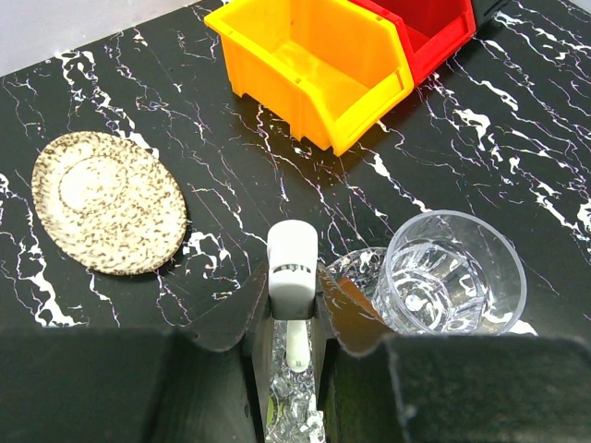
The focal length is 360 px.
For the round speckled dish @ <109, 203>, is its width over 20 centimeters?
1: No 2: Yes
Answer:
1
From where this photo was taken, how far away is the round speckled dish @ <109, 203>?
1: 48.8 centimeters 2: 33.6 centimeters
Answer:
2
